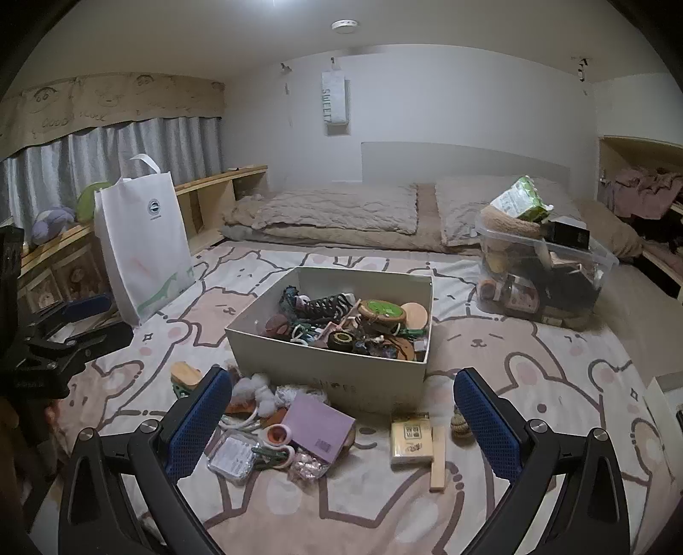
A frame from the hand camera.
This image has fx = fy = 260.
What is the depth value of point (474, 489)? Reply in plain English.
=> 230 millimetres, roughly.
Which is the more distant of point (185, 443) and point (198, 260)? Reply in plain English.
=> That's point (198, 260).
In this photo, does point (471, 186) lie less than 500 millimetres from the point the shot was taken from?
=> no
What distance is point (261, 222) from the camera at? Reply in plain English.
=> About 1045 millimetres from the camera.
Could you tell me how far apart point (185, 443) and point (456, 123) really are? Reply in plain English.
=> The distance is about 1451 millimetres.
